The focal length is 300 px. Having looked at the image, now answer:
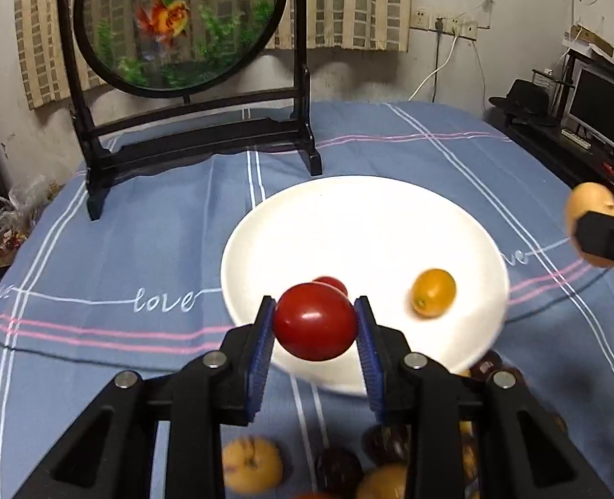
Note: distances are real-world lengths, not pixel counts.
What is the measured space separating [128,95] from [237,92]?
0.424 m

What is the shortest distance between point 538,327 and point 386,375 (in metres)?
0.247

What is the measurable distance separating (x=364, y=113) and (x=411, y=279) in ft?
1.358

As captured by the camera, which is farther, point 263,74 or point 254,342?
point 263,74

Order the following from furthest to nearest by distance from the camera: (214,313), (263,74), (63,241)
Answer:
(263,74) → (63,241) → (214,313)

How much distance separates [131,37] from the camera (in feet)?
0.896

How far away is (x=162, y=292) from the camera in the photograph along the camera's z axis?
0.868 feet

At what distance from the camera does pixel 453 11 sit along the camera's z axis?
0.806 m

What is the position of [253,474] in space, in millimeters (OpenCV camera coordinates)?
(-32, 136, 140)

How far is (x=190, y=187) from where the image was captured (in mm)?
385

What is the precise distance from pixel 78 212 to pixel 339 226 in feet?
1.251

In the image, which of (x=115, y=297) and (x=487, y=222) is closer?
(x=115, y=297)

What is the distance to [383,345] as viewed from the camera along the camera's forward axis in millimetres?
89

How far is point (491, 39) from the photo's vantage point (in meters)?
0.887

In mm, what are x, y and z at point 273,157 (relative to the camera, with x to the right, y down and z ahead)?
(-53, -142, 446)

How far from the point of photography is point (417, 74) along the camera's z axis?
3.240 ft

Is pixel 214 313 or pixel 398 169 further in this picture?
pixel 398 169

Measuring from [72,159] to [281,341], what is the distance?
1.343 m

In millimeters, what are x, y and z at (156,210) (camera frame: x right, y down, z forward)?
(-196, -48, 354)

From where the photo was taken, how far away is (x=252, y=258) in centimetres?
27.8

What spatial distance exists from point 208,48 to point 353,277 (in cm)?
34.9

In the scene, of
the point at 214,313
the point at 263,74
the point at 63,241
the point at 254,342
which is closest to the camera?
the point at 254,342

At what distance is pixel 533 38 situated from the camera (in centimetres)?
82.8
